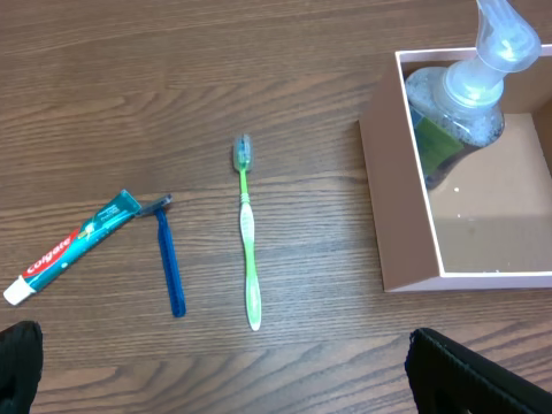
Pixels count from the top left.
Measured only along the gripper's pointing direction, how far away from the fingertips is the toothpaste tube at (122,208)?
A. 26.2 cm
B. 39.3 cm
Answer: A
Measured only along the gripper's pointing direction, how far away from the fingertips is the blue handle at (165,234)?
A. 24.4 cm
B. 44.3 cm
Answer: A
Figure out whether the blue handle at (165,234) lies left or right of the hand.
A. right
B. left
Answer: B
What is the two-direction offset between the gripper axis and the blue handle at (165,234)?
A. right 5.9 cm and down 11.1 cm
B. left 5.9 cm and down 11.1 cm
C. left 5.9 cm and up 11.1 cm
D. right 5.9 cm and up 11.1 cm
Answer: B
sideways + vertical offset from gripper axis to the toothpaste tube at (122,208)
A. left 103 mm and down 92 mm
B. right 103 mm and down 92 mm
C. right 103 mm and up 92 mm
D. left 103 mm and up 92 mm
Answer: A
